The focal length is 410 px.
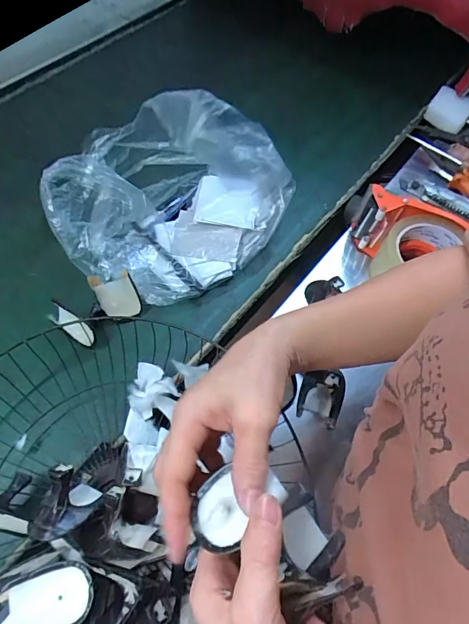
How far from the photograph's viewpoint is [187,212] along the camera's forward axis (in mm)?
555

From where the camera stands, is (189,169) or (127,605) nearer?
(127,605)

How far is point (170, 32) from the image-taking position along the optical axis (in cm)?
78.9

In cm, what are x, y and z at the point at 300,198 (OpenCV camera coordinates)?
(9.7, -16.6, 59.7)

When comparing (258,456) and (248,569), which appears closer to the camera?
(248,569)

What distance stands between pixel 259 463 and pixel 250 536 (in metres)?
0.041

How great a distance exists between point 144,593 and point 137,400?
16.7cm

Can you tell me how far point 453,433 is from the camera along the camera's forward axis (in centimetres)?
17.9

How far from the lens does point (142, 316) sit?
501 millimetres

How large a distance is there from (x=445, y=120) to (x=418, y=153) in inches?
4.12

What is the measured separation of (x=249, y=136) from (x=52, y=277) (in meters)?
0.307

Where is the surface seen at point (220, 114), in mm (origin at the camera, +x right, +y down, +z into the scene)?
(-17, -239, 491)

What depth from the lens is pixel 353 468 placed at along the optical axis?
1.014ft

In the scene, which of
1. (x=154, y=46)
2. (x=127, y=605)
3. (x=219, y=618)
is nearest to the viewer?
(x=219, y=618)

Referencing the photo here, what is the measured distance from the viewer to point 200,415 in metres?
0.263

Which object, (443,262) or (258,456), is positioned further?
(443,262)

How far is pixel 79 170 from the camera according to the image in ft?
1.663

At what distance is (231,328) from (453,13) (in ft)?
1.928

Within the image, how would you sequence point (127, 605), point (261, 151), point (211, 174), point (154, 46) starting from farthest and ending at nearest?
1. point (154, 46)
2. point (211, 174)
3. point (261, 151)
4. point (127, 605)

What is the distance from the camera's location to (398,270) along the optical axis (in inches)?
13.52

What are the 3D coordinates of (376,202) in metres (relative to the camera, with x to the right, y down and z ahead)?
(0.174, -0.135, 0.498)

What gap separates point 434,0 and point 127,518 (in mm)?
784

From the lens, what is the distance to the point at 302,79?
887 mm
